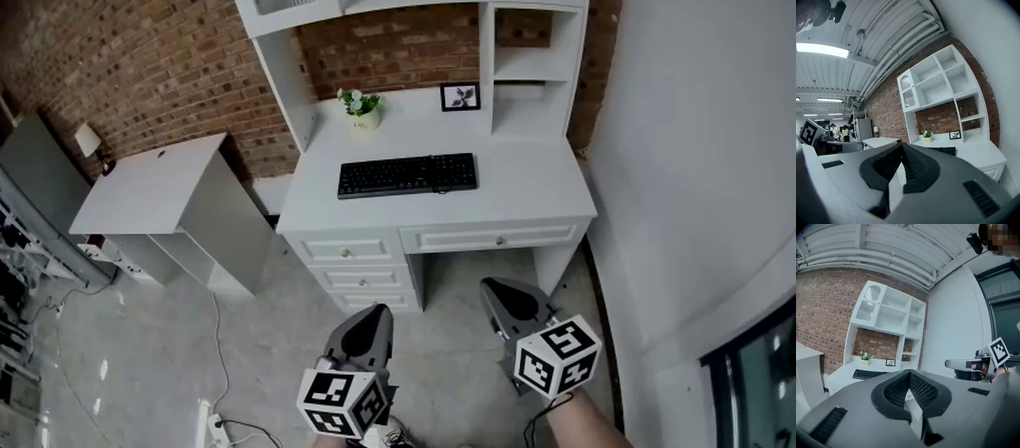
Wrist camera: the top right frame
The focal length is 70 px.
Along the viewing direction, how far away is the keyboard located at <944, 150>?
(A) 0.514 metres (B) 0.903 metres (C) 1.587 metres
(A)
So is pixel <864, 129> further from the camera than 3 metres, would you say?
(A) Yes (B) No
(B)
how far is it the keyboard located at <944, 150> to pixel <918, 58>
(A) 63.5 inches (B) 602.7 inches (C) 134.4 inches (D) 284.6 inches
(A)
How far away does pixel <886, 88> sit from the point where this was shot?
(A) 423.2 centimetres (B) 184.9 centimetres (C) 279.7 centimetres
(B)
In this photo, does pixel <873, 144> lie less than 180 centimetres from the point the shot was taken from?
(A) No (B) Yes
(B)
